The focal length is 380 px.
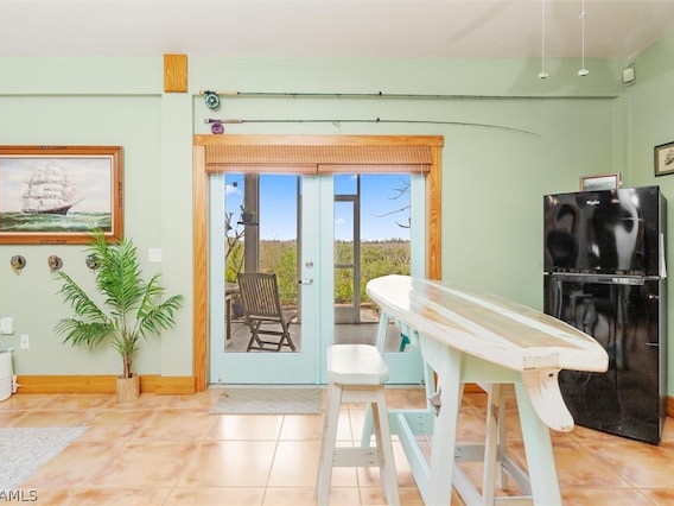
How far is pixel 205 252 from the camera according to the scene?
321 cm

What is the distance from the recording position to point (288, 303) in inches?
131

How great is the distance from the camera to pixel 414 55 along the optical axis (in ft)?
10.4

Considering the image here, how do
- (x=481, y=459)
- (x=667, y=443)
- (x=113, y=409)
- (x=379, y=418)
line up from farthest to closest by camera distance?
(x=113, y=409) > (x=667, y=443) > (x=481, y=459) > (x=379, y=418)

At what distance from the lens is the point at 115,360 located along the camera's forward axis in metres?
3.19

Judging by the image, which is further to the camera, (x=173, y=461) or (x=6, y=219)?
(x=6, y=219)

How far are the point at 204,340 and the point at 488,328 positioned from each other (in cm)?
264

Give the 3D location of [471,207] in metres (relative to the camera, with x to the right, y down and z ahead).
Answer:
(1.13, -0.38, 3.24)

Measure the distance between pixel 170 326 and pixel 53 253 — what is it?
1150 millimetres

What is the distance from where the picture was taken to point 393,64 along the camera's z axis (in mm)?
3200

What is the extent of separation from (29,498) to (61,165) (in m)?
2.45

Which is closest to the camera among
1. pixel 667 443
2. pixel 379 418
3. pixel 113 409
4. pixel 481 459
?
pixel 379 418

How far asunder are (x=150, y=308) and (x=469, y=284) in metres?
2.62

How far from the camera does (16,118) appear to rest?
3165 mm

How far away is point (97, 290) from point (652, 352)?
3.99 meters

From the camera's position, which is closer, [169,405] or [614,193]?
[614,193]

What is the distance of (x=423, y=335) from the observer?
1.37 metres

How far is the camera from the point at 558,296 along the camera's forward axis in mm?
2665

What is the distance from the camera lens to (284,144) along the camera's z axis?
3.19 metres

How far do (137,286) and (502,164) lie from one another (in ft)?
10.4

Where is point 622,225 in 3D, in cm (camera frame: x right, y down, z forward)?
(177, -17, 241)

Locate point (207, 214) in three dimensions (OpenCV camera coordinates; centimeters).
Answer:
(-111, -33, 325)

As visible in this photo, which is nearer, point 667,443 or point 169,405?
point 667,443
